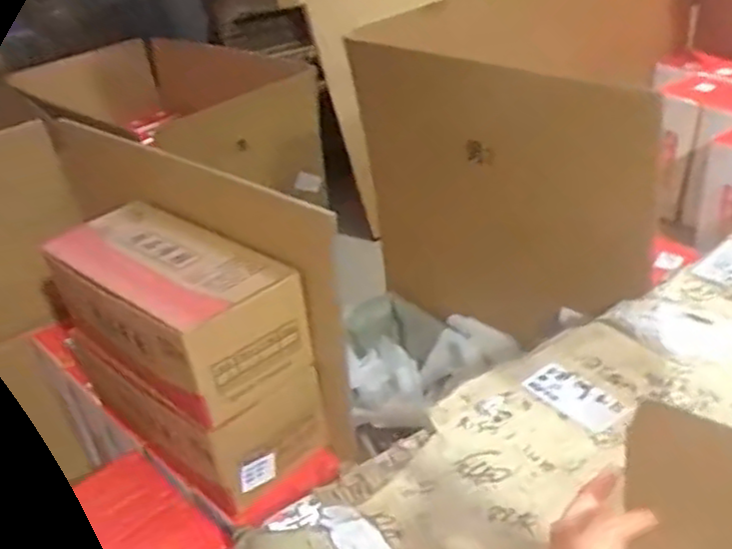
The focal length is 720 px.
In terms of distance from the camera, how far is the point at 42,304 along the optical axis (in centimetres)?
107.0

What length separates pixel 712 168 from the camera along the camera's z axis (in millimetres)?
1478

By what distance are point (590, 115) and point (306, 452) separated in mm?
740

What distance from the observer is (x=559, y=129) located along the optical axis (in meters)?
1.191

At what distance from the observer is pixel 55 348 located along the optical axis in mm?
1040

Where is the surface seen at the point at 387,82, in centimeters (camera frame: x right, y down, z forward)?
(3.3, -29.1, 109.4)

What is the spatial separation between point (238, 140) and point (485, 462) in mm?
1551

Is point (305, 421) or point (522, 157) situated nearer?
point (305, 421)

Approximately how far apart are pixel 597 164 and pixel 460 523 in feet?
2.628

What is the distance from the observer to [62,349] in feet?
3.412

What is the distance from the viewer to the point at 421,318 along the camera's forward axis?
1.314 m

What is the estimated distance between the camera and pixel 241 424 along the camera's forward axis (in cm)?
69.2

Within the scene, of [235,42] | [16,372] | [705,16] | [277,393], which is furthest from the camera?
[235,42]

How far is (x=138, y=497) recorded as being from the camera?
76.6 cm

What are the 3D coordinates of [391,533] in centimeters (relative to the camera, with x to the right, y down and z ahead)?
(2.2, 22.4, 62.5)

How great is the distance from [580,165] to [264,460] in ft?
2.583

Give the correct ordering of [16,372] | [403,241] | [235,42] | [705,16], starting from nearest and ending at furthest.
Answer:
[16,372], [403,241], [705,16], [235,42]

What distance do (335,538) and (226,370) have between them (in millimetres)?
175

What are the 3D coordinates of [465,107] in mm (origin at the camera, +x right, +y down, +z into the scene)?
(159, -266, 1149)

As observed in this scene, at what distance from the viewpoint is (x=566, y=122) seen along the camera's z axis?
1179 mm

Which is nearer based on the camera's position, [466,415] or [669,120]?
[466,415]

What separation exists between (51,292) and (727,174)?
49.84 inches
